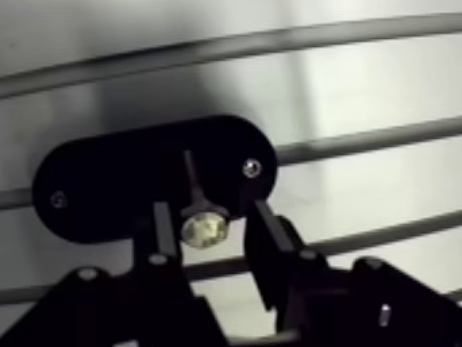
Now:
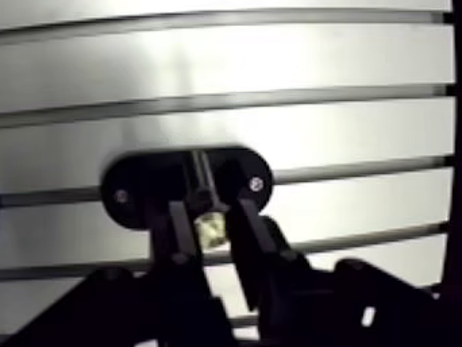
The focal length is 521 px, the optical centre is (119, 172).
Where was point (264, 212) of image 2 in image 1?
[273, 207]
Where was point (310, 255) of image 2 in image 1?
[331, 254]
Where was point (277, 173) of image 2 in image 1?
[281, 150]
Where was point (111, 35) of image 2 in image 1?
out of view
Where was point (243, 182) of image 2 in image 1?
[234, 169]
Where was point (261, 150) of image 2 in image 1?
[256, 118]
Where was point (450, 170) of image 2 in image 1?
out of view
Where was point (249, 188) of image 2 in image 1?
[244, 175]
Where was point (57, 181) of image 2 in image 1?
out of view
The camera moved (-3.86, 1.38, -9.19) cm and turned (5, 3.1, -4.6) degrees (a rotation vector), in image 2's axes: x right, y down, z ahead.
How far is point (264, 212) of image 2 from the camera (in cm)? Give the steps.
Match in image 1: (273, 207)
Lens distortion: too large to triangulate
Depth ≈ 32.2 cm
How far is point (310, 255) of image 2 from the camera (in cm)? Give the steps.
Match in image 1: (331, 254)
Lens distortion: too large to triangulate
Depth ≈ 33.0 cm
